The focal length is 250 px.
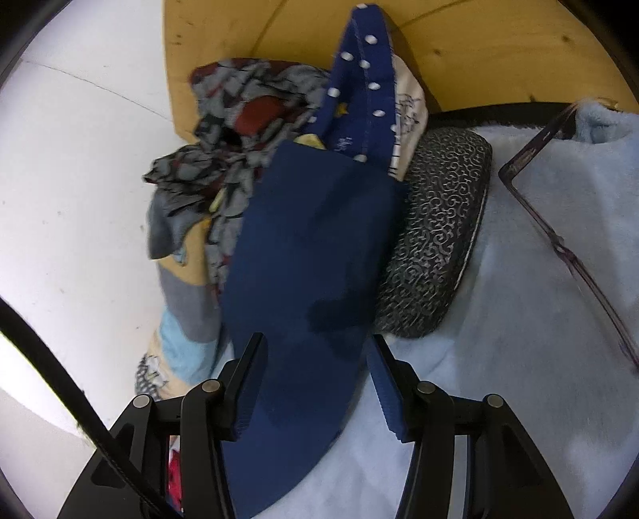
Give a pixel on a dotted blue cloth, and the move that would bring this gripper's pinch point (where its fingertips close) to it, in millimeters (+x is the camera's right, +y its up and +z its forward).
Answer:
(360, 80), offset (31, 178, 7)

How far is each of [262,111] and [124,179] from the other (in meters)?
0.988

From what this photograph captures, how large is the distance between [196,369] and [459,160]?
589 millimetres

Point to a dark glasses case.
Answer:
[435,240]

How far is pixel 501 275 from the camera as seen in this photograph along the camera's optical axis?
0.121 meters

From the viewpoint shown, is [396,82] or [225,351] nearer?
[396,82]

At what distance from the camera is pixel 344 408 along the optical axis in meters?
0.186

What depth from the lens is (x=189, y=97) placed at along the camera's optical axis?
1.327 ft

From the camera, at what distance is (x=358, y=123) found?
0.144m

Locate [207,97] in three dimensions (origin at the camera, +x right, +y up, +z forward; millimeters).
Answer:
(-133, 217, 222)

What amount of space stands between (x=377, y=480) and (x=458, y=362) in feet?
0.379

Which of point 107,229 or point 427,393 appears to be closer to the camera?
point 427,393

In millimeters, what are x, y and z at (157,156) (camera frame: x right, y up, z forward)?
(-685, 511, 815)

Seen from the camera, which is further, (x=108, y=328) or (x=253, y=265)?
(x=108, y=328)

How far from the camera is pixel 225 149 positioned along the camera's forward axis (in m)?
0.274

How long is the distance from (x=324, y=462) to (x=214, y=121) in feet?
1.285

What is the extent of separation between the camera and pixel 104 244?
79.0 cm

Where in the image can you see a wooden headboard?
(479, 48)

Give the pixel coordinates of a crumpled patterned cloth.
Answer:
(240, 132)

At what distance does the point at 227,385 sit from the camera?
0.078 meters

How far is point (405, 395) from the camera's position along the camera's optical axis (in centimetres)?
7.1
